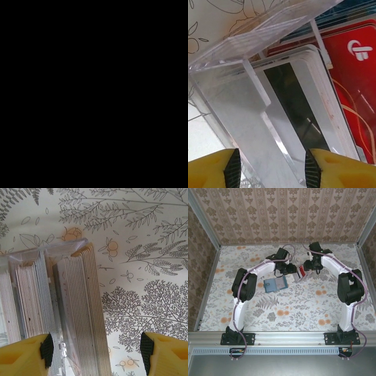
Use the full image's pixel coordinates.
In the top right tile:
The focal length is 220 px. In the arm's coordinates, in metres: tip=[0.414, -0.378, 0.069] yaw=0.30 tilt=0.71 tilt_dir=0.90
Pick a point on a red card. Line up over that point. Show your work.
Red card: at (370, 94)
Spot straight below the gripper: (226, 130)
Offset right in the image: about 0.045 m
Offset up in the image: about 0.025 m
Image right, in the arm's axes = (cos(yaw), sin(yaw)) = (cos(0.30), sin(0.30)) = (0.955, 0.296)
Image up, in the arm's axes = (-sin(yaw), cos(yaw)) = (-0.296, 0.955)
Move = offset right * image right + offset up * image up = 0.045 * (0.955, 0.296) + 0.025 * (-0.296, 0.955) = (0.036, 0.037) m
Target = tip + move = (0.414, -0.378) + (0.036, 0.037) = (0.450, -0.341) m
Distance to move = sqrt(0.036^2 + 0.037^2) = 0.052 m
Lined up before the move (within 0.02 m)? 0.052 >= 0.02, so no
